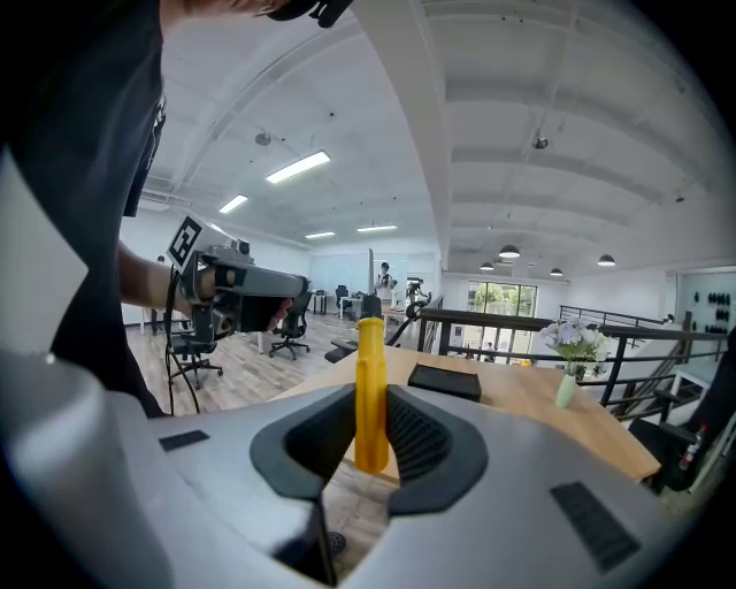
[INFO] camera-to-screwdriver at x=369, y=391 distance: 0.10 m.
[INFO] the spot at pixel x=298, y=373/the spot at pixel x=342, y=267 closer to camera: The spot at pixel x=298, y=373.
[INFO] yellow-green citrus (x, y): Yellow-green citrus not visible.
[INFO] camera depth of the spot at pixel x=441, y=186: 1.47 m.
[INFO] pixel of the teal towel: Not in frame.
